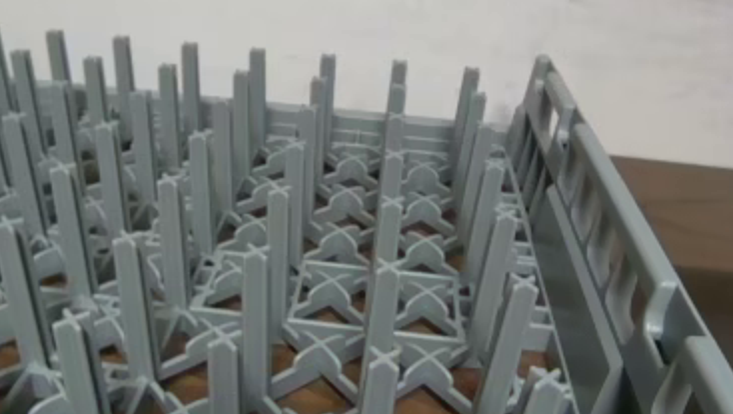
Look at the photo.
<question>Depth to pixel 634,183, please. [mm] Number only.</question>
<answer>564</answer>
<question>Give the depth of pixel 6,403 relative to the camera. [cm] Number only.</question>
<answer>27.0</answer>
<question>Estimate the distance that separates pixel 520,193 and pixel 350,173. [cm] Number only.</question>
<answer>12.6</answer>
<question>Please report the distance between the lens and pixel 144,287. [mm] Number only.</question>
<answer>269</answer>
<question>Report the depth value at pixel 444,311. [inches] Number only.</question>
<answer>13.8</answer>
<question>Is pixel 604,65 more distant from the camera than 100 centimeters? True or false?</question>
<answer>False</answer>
